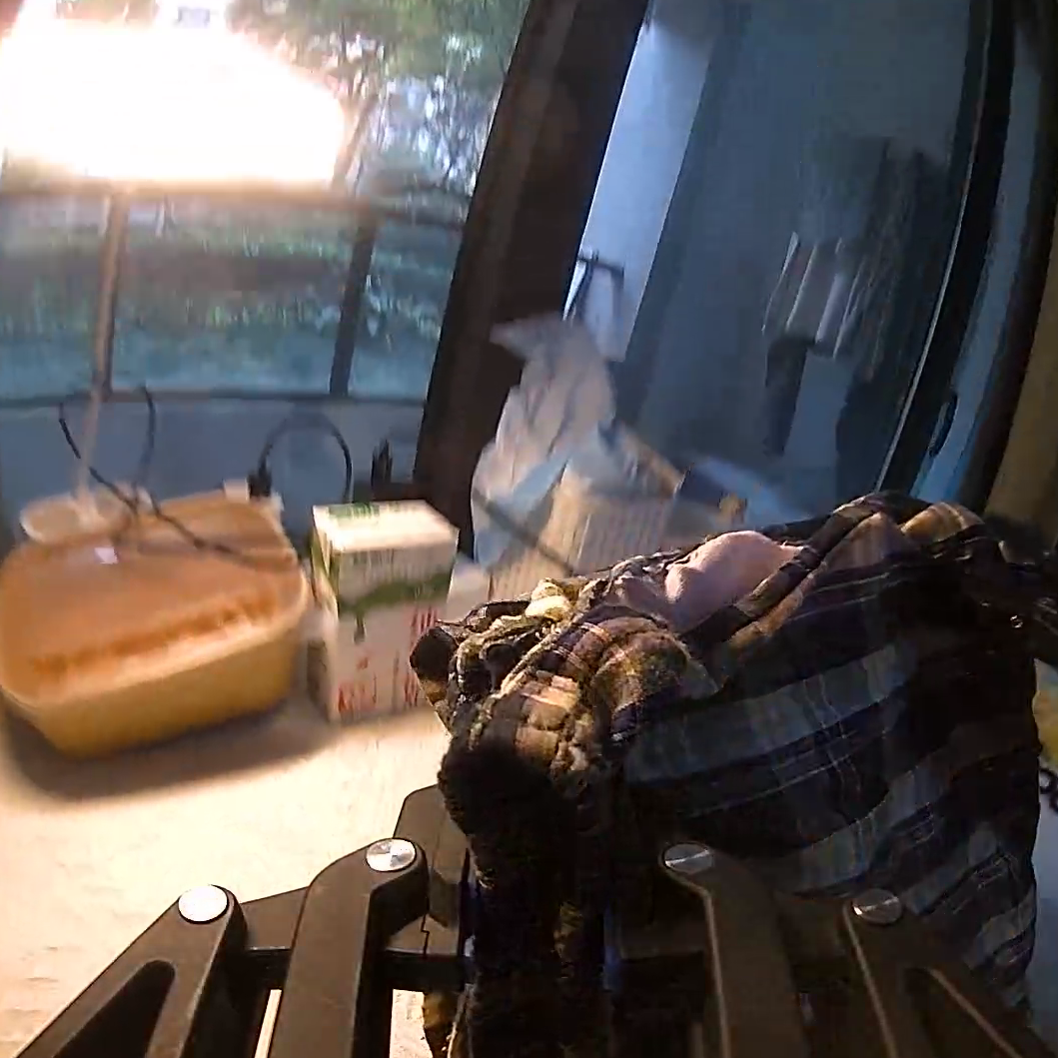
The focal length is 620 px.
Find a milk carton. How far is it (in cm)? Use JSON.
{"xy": [375, 603], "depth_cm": 30.8}
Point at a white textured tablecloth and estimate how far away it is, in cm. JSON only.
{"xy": [45, 841], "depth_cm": 18.7}
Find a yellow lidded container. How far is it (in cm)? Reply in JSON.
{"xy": [145, 643], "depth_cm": 24.2}
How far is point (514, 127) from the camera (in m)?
0.382
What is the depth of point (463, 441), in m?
0.475
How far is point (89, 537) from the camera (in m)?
0.270
